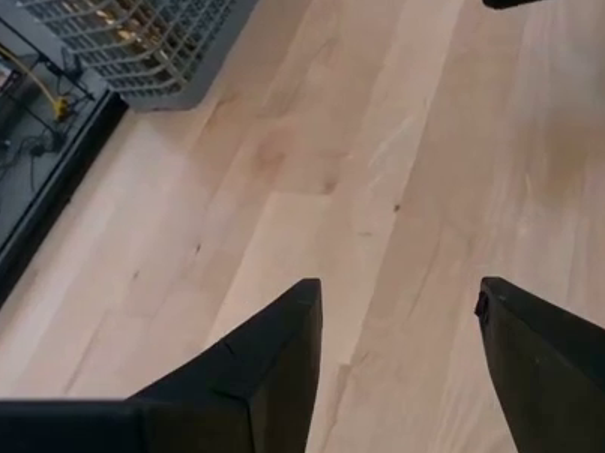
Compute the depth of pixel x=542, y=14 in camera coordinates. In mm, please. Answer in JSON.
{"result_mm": 298}
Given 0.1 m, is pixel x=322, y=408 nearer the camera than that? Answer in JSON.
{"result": false}
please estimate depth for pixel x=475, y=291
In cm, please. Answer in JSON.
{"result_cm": 23.0}
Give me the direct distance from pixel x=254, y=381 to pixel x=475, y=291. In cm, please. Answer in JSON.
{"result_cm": 19.0}
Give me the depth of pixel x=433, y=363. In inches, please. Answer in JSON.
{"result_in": 8.8}
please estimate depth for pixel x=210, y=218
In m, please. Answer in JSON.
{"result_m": 0.344}
